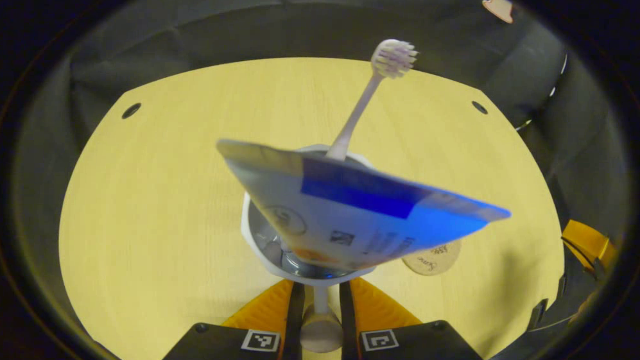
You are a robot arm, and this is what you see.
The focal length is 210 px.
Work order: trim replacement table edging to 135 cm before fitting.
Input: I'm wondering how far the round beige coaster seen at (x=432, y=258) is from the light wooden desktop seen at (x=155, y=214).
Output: 13.7 inches.
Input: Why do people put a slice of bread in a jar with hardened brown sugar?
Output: Moisture from the bread softens the sugar again.
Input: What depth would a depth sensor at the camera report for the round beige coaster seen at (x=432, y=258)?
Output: 7.8 inches.
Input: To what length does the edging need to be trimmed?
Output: 135 cm
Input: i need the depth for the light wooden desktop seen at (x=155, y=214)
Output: 7.7 inches.
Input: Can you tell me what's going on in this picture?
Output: A gripper with orange fingers is over a light wooden table, with a blue and white packet, a toothbrush and a round coaster-like disc in view.
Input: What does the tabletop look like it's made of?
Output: It looks like pale wood or a wood-effect laminate.
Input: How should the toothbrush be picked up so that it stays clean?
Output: Grip it by the handle and keep the gripper away from the bristles.
